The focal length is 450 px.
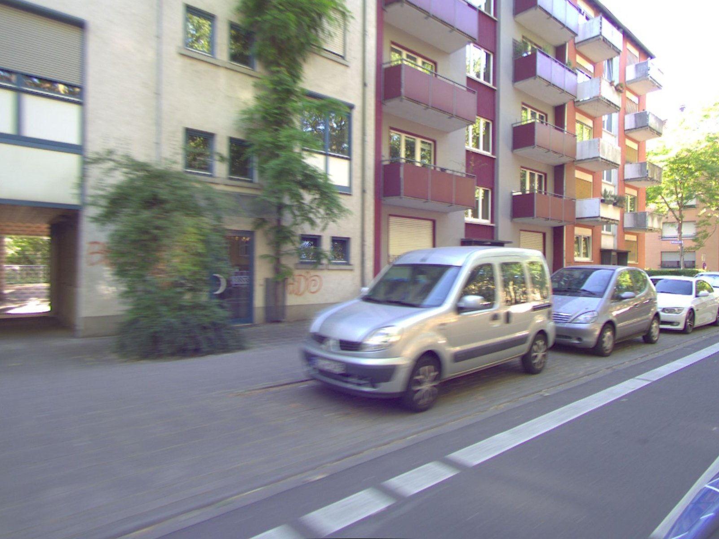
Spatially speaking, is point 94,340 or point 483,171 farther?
point 483,171

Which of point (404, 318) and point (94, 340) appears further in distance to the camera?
point (94, 340)

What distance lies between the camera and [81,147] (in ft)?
27.6

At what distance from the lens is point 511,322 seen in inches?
229

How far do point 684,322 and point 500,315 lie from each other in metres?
7.95

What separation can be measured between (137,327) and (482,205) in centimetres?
1455

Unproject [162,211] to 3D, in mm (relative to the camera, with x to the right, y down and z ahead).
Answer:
(-3224, -910, 7292)

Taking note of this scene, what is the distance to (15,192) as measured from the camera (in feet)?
25.7

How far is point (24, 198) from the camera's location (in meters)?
7.91

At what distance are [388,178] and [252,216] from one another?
449 cm

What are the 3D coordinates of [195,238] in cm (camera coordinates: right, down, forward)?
(-270, -49, 732)

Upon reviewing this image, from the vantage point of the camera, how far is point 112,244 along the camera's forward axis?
7.24 meters

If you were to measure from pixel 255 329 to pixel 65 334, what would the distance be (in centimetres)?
358

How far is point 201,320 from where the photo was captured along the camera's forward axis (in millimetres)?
7205

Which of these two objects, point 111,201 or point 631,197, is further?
point 631,197

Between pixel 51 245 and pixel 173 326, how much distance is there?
7382 mm

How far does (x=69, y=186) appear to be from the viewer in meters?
8.20

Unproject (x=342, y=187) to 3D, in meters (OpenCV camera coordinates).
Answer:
(-0.47, -2.20, 12.48)

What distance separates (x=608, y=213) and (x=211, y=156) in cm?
1935

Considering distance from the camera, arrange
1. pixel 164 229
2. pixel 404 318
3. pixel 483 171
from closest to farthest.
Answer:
pixel 404 318 → pixel 164 229 → pixel 483 171

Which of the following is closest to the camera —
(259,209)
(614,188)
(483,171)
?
(259,209)

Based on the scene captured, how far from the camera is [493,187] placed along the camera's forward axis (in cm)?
1836

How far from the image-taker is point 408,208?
14.8 metres
